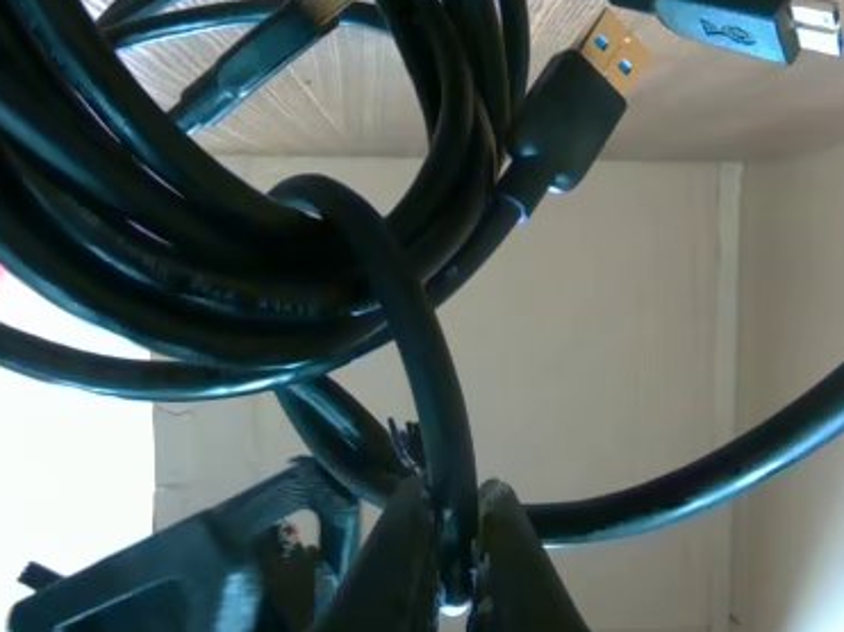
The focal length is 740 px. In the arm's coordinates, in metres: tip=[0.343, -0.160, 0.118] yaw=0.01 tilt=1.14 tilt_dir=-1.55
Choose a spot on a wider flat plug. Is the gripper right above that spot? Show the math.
Wider flat plug: pixel (745, 12)
Where the gripper would land: (451, 442)
Gap right in the picture ≈ 0.042 m
Gap up in the picture ≈ -0.008 m, after correcting for the viewing angle (in raw pixels, the point is above the landing spot)
Picture right, in the arm's axes = (cos(yaw), sin(yaw)) = (cos(0.01), sin(0.01)) = (1.000, 0.010)
Picture up, in the arm's axes = (-sin(yaw), cos(yaw)) = (-0.010, 1.000)
Move = gap right · picture right + gap up · picture up = 0.042 · (1.000, 0.010) + (-0.008) · (-0.010, 1.000) = (0.042, -0.008) m
Goal = tip + move = (0.343, -0.160) + (0.042, -0.008) = (0.385, -0.168) m
Distance to move = √(0.042² + (-0.008)²) = 0.043 m
Lined up (within 0.02 m)? 0.043 ≥ 0.02, so no
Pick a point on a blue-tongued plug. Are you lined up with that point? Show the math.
Blue-tongued plug: pixel (594, 80)
Where the gripper would land: (451, 442)
Gap right in the picture ≈ 0.026 m
Gap up in the picture ≈ -0.034 m, after correcting for the viewing angle (in raw pixels, the point is above the landing spot)
Picture right, in the arm's axes = (cos(yaw), sin(yaw)) = (cos(0.01), sin(0.01)) = (1.000, 0.010)
Picture up, in the arm's axes = (-sin(yaw), cos(yaw)) = (-0.010, 1.000)
Move = gap right · picture right + gap up · picture up = 0.026 · (1.000, 0.010) + (-0.034) · (-0.010, 1.000) = (0.026, -0.034) m
Goal = tip + move = (0.343, -0.160) + (0.026, -0.034) = (0.369, -0.194) m
Distance to move = √(0.026² + (-0.034)²) = 0.043 m
Lined up (within 0.02 m)? 0.043 ≥ 0.02, so no
